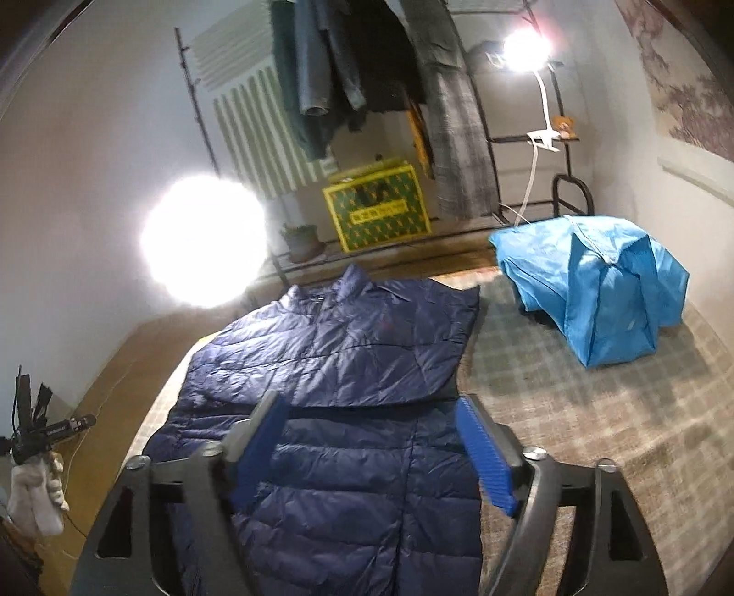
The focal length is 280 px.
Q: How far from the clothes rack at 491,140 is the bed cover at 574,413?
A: About 36.7 in.
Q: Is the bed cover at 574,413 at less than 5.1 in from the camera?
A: No.
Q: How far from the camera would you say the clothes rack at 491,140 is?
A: About 31.0 in.
